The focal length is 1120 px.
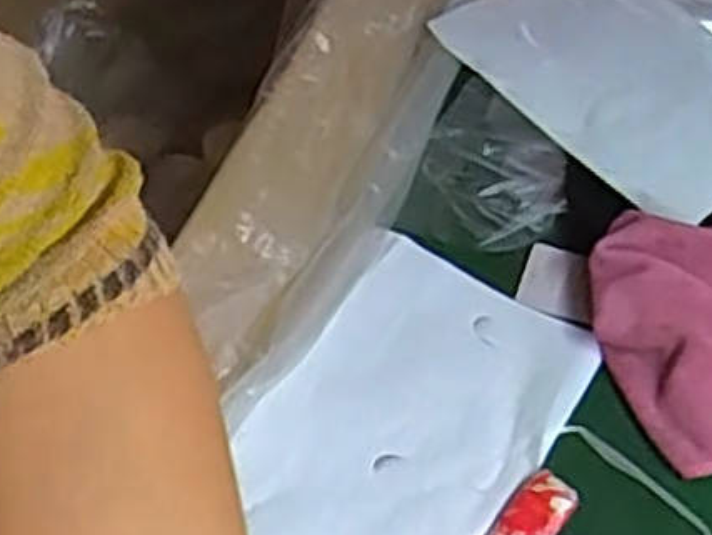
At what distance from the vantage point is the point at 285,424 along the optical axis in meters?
0.60

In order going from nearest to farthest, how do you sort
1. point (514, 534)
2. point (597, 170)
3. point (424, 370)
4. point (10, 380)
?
point (10, 380) → point (514, 534) → point (424, 370) → point (597, 170)

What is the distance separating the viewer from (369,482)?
0.58 meters

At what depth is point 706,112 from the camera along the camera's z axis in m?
0.74

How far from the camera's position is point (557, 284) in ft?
2.19

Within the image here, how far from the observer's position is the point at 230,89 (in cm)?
118.1

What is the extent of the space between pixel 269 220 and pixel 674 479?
9.77 inches

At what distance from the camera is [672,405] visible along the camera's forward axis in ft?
1.97

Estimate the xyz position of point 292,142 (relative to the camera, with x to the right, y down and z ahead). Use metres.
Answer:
(-0.036, -0.070, 0.625)

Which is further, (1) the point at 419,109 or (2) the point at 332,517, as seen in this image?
(1) the point at 419,109

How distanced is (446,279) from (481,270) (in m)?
0.02

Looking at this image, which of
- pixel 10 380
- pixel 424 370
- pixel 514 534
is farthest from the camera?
pixel 424 370

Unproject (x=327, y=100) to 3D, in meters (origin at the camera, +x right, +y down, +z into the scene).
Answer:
(-0.017, -0.099, 0.661)

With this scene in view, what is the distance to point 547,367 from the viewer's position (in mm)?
629

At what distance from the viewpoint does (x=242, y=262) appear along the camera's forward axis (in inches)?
22.29

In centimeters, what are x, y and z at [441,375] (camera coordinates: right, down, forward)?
(4.7, 6.0, 63.0)

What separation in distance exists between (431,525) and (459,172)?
26.5 cm

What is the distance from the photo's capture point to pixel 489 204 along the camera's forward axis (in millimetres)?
725

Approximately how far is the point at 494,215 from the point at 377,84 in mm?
113

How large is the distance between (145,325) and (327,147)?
13.79 inches

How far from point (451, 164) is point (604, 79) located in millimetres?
117

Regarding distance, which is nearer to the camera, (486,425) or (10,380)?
(10,380)

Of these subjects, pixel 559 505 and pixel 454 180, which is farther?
pixel 454 180
